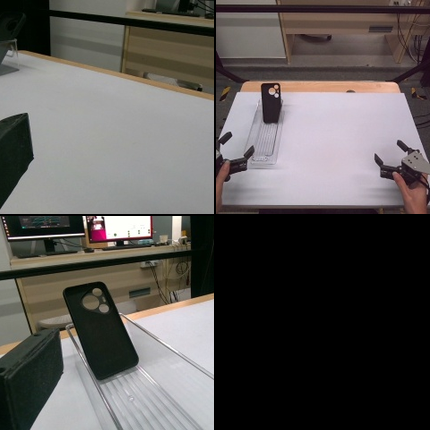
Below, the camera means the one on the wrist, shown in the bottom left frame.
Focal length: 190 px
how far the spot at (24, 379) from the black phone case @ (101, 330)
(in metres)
~0.258 m.
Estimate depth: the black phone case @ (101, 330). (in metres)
~0.323 m.
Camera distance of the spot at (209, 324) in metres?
~0.425 m.
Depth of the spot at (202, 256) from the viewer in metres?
~1.403 m.
